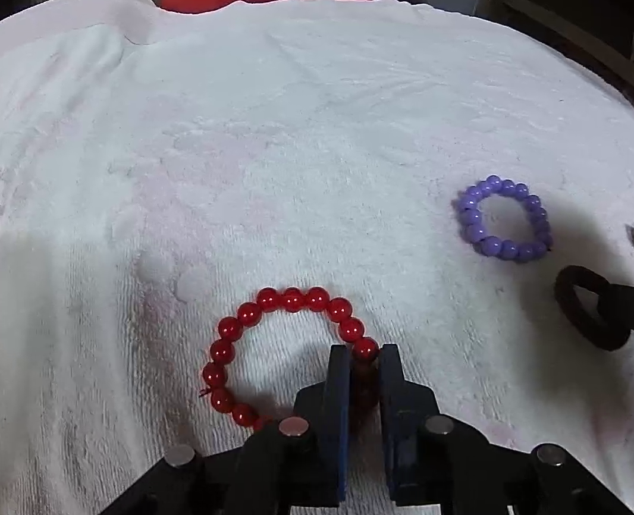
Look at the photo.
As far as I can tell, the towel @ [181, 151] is 19.4cm from the camera.
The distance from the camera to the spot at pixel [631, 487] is 8.8cm.
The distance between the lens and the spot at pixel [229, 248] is 15.6cm.
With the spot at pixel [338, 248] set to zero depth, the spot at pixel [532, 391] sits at -3.7cm.
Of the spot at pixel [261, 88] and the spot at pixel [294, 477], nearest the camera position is the spot at pixel [294, 477].
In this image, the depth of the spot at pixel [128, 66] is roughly 29.6cm.
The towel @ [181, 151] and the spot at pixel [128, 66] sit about 20.1cm from each other.
